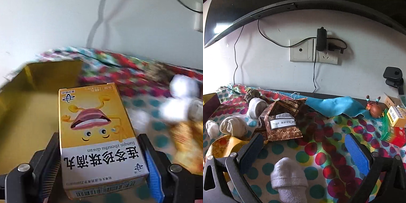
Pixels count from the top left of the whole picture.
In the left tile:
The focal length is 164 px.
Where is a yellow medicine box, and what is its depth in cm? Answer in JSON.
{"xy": [96, 135], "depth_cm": 10.4}
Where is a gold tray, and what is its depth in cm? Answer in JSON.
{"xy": [6, 121], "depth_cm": 27.7}
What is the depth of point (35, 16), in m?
0.523
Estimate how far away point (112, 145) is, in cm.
9.8
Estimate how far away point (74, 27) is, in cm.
50.5
